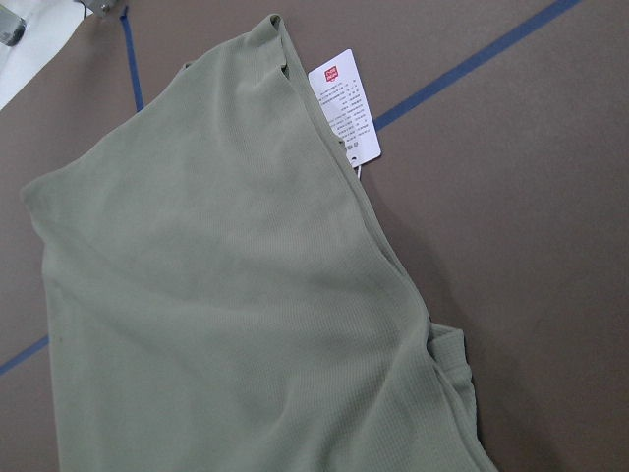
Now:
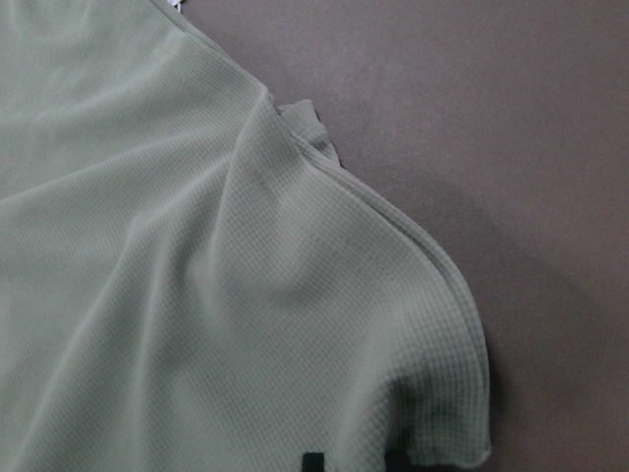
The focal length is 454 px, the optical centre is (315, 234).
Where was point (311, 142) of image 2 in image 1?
[455, 384]
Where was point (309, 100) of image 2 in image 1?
[461, 332]
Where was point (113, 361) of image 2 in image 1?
out of view
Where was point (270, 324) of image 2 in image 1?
out of view
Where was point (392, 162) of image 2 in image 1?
[526, 435]
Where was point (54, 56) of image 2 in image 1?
[246, 177]
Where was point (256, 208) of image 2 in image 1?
[396, 434]
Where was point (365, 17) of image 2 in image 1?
[535, 267]
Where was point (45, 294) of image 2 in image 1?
[218, 405]
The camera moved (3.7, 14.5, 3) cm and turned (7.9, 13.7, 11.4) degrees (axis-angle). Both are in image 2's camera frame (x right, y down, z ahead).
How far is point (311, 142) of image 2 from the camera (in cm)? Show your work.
Match in image 1: (455, 384)
Lens distortion: small
Without the rotation = (455, 384) rotated by (-7.9, -13.7, -11.4) degrees = (380, 426)
Parallax in y = 426 − 142 = 284 px
Pixels from centre = 426 − 234 = 192 px
Depth = (focal length × move down − pixels from centre × move ahead) / parallax = (454 × 14.5 − 192 × 3) / 284 = (6583 − 576) / 284 = 6007 / 284 = 21.2 cm
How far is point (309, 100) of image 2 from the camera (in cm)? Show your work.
Match in image 1: (461, 332)
Lens distortion: small
Without the rotation = (461, 332) rotated by (-7.9, -13.7, -11.4) degrees = (373, 373)
Parallax in y = 373 − 100 = 273 px
Pixels from centre = 373 − 234 = 139 px
Depth = (focal length × move down − pixels from centre × move ahead) / parallax = (454 × 14.5 − 139 × 3) / 273 = (6583 − 417) / 273 = 6166 / 273 = 22.6 cm
